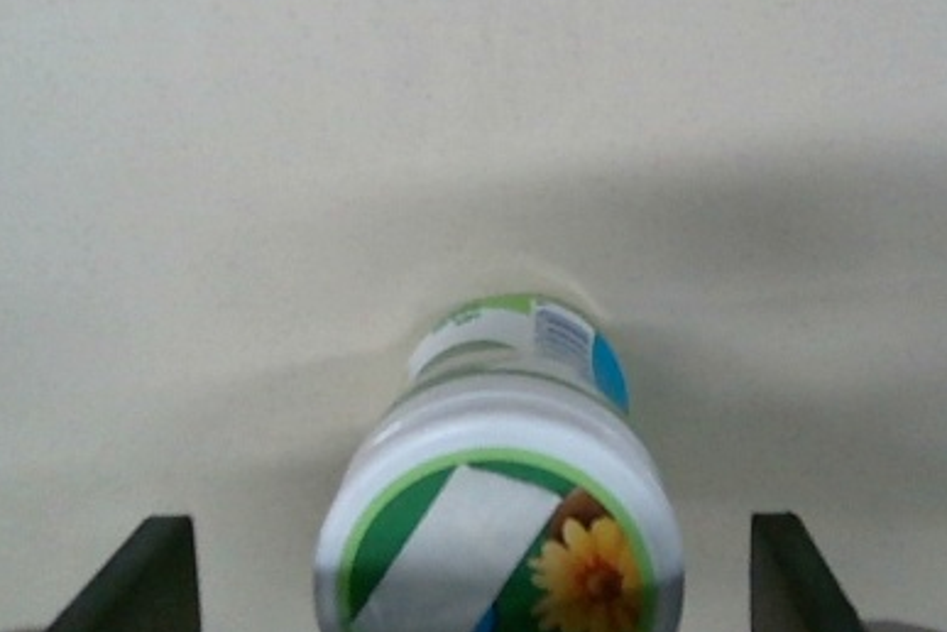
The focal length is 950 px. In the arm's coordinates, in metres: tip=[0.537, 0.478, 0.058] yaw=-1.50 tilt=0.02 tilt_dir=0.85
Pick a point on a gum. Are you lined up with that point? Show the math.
Gum: at (500, 620)
Where the gripper would land: (478, 521)
Gap right in the image: about 0.005 m
Gap up in the image: about -0.006 m
Image right, in the arm's axes = (cos(yaw), sin(yaw)) = (cos(-1.50), sin(-1.50)) = (0.071, -0.997)
Image up, in the arm's axes = (-sin(yaw), cos(yaw)) = (0.997, 0.071)
Move = gap right * image right + gap up * image up = 0.005 * (0.071, -0.997) + (-0.006) * (0.997, 0.071) = (-0.006, -0.005) m
Target = tip + move = (0.537, 0.478) + (-0.006, -0.005) = (0.531, 0.473) m
Length of the move = sqrt((-0.006)^2 + (-0.005)^2) = 0.008 m
Lined up (within 0.02 m)? 0.008 < 0.02, so yes
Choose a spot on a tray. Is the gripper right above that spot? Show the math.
Tray: at (918, 99)
Where the gripper would land: (478, 521)
Gap right in the image: about 0.096 m
Gap up in the image: about 0.066 m
Image right, in the arm's axes = (cos(yaw), sin(yaw)) = (cos(-1.50), sin(-1.50)) = (0.071, -0.997)
Image up, in the arm's axes = (-sin(yaw), cos(yaw)) = (0.997, 0.071)
Move = gap right * image right + gap up * image up = 0.096 * (0.071, -0.997) + 0.066 * (0.997, 0.071) = (0.073, -0.091) m
Target = tip + move = (0.537, 0.478) + (0.073, -0.091) = (0.610, 0.387) m
Length of the move = sqrt(0.073^2 + (-0.091)^2) = 0.117 m
Lined up (within 0.02 m)? 0.117 >= 0.02, so no
